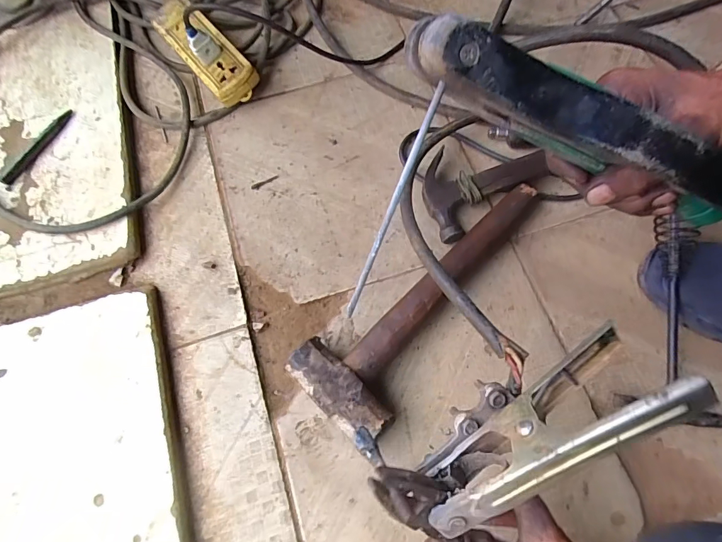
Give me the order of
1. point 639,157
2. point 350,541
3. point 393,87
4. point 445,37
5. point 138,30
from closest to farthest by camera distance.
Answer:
1. point 445,37
2. point 639,157
3. point 350,541
4. point 393,87
5. point 138,30

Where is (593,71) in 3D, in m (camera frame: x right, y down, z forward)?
(0.314, -0.269, 0.552)

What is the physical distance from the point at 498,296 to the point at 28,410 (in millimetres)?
489

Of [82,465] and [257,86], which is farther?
[257,86]

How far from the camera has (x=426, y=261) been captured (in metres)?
0.354

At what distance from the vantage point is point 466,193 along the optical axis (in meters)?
0.456

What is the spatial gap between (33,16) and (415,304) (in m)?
0.725

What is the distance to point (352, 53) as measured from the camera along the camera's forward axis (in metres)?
0.588

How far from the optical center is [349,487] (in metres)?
0.377

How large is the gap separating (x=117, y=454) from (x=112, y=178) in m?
0.316

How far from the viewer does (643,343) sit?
414 millimetres

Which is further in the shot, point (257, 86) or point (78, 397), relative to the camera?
point (257, 86)

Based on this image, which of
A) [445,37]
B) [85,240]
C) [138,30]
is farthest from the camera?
[138,30]

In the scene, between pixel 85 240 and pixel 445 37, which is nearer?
pixel 445 37

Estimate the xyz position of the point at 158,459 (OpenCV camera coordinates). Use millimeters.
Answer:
(-189, 176, 381)

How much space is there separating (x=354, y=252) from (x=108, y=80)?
433mm

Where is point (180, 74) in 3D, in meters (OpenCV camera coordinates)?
(-0.255, -0.277, 0.575)

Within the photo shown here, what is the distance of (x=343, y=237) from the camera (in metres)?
0.466

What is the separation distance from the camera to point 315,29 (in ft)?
1.936

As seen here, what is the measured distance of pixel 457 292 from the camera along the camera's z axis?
32.9 cm

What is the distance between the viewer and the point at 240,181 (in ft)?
1.647

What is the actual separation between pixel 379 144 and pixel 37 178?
1.409ft

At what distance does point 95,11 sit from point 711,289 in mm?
887
